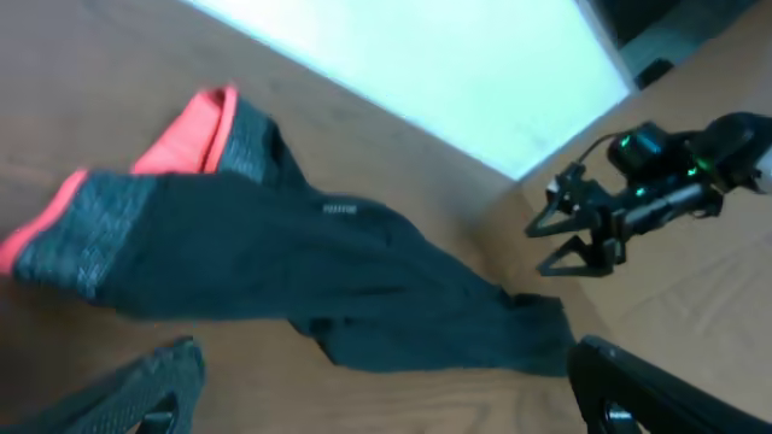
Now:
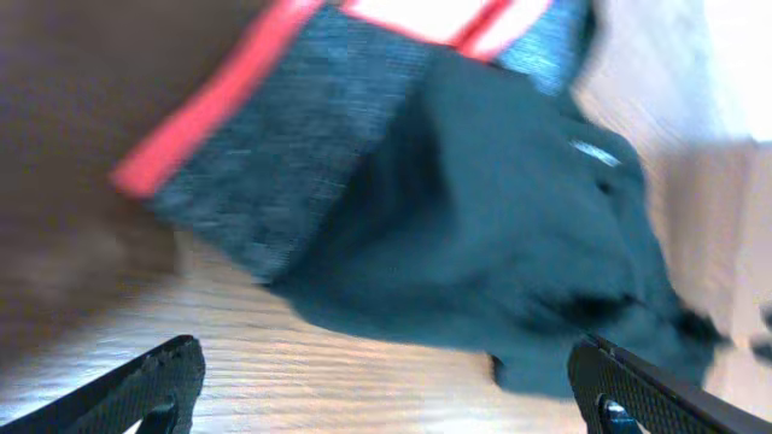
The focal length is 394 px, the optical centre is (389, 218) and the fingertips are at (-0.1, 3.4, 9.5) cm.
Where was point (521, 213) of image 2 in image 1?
[276, 244]
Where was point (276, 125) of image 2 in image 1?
[81, 223]
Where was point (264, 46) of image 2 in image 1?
[67, 196]
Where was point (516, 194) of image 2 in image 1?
[263, 233]
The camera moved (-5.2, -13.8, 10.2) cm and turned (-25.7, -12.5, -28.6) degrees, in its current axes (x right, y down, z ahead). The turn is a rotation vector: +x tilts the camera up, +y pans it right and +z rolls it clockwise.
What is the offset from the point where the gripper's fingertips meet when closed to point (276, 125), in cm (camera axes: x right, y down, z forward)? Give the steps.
In image 1: (81, 223)
Lens distortion: small
Without the rotation = (81, 223) rotated by (25.7, 12.5, 28.6) degrees = (238, -88)
Parallax in y = -88 - 125 = -213 px
Pixels from centre = -88 - 218 = -306 px
Depth = (focal length * move down - pixels from centre * move ahead) / parallax = (394 * (-13.8) - (-306) * 10.2) / (-213) = (-5437.2 - (-3121.2)) / (-213) = -2316 / (-213) = 10.9 cm
Right of the camera = (x - centre x) * depth / focal length = (276 - 389) * 10.9 / 394 = -3.1 cm
Down from the camera = (y - centre y) * depth / focal length = (125 - 218) * 10.9 / 394 = -2.6 cm
Offset = (right, down, depth) - fingertips = (-3.1, -2.6, 10.9) - (-0.1, 3.4, 9.5) = (-3.0, -6.0, 1.4) cm
Would the fingertips close on that exact spot? no
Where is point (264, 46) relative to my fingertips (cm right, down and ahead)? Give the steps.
In image 1: (67, 196)
Lens distortion: small
Without the rotation = (67, 196) rotated by (25.7, 12.5, 28.6) degrees = (232, -128)
Parallax in y = -128 - 46 = -174 px
Pixels from centre = -128 - 218 = -346 px
Depth = (focal length * move down - pixels from centre * move ahead) / parallax = (394 * (-13.8) - (-346) * 10.2) / (-174) = (-5437.2 - (-3529.2)) / (-174) = -1908 / (-174) = 11.0 cm
Right of the camera = (x - centre x) * depth / focal length = (264 - 389) * 11.0 / 394 = -3.5 cm
Down from the camera = (y - centre y) * depth / focal length = (46 - 218) * 11.0 / 394 = -4.8 cm
Offset = (right, down, depth) - fingertips = (-3.5, -4.8, 11.0) - (-0.1, 3.4, 9.5) = (-3.4, -8.2, 1.5) cm
Would the fingertips close on that exact spot? no
